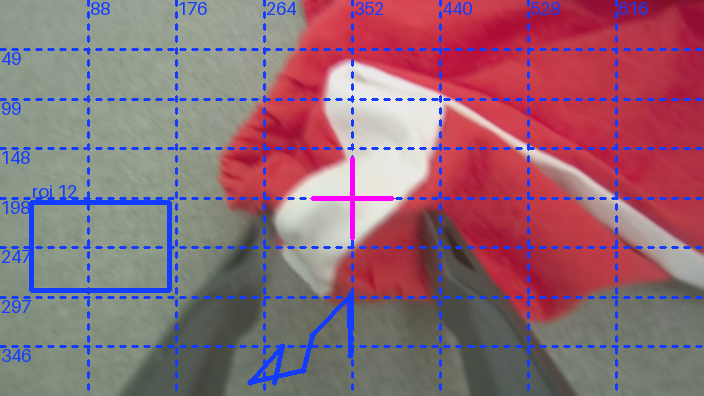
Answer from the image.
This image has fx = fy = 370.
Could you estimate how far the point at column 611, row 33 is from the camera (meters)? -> around 0.116m
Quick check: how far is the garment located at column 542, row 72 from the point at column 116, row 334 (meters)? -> around 0.145m
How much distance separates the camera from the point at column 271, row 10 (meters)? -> around 0.158m
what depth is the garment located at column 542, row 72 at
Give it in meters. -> around 0.109m
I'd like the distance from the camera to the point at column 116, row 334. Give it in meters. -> around 0.103m
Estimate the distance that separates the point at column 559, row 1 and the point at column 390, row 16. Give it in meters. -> around 0.059m
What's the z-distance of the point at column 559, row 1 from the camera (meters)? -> around 0.119m
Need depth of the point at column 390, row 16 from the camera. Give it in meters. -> around 0.109m
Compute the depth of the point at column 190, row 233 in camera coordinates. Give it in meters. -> around 0.114m
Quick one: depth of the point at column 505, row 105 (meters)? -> around 0.104m
